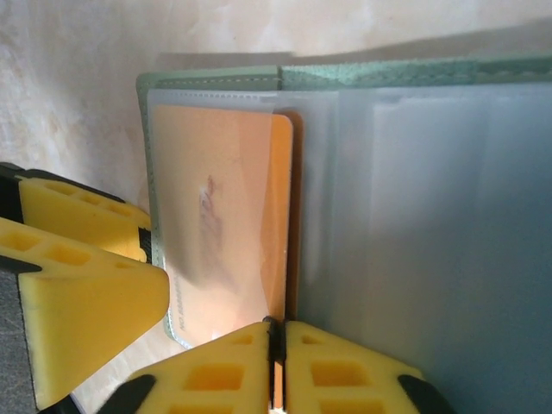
**Of the spot at (54,162) and the spot at (359,61), which one is farther from the camera?**
The spot at (54,162).

**How far apart, point to point, are the spot at (125,371) and the spot at (359,61)? Report lengths in cm.**
22.4 centimeters.

**Is the spot at (152,299) less than 5 centimeters from the camera?**
No.

**Estimate how far the spot at (227,155) lies from the spot at (77,112) in the physical scene. Report lengths in cm.**
12.8 centimeters.

**Tell me the distance from the viewpoint to the spot at (77,112). Report lengths in cm.**
17.4 centimeters.

**With the spot at (361,331) as zero, what's the depth of the spot at (125,371)? Report lengths in cm.**
13.4 centimeters.

**Let me know the depth of the spot at (227,155). Report lengths in cm.**
9.2 centimeters.

**Based on this photo, what's the distance between the spot at (54,162) and the spot at (361,331)? Report lengths in cm.**
22.0 centimeters.

